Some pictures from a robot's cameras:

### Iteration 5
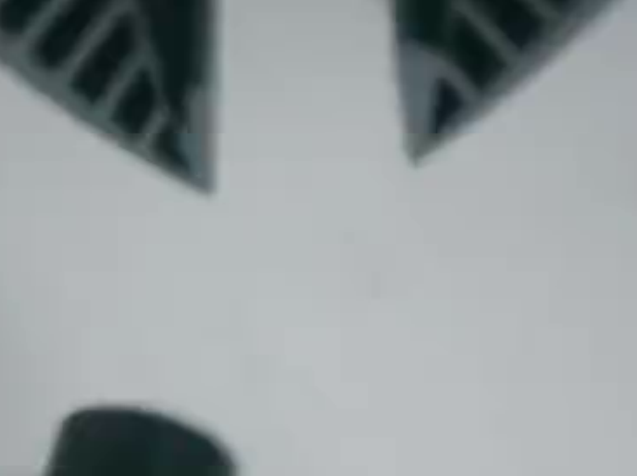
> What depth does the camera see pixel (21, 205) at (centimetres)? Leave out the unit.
17.0
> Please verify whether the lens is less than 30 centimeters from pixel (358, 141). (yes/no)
yes
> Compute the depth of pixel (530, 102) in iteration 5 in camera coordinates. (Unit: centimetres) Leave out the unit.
16.9
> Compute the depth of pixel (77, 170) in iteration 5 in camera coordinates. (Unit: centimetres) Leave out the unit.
16.7

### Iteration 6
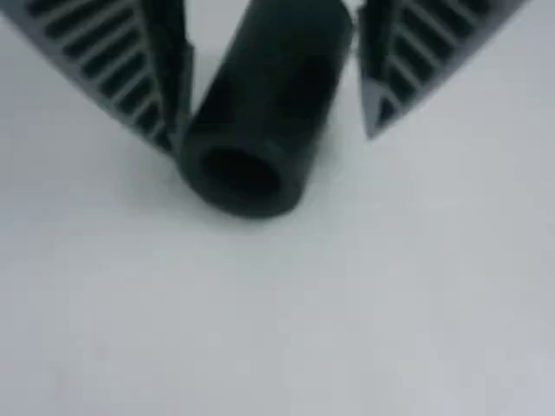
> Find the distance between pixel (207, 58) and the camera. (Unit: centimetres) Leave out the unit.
14.2

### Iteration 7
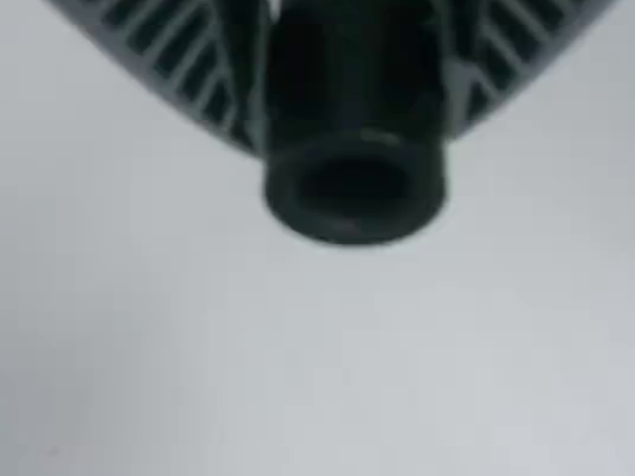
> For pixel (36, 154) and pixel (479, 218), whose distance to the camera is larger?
pixel (479, 218)
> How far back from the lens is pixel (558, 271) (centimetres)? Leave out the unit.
30.9
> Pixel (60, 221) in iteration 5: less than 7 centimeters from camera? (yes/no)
no
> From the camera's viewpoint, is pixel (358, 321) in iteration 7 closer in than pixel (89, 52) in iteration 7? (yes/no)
no
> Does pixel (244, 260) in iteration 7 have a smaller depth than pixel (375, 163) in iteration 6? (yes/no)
no
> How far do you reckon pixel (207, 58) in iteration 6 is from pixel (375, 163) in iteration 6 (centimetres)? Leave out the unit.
7.0
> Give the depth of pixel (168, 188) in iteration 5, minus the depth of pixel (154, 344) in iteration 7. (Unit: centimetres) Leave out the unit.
-10.3
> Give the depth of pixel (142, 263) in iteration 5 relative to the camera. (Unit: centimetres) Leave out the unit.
17.8
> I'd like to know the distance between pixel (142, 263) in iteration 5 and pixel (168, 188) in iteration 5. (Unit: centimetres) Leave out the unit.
2.0
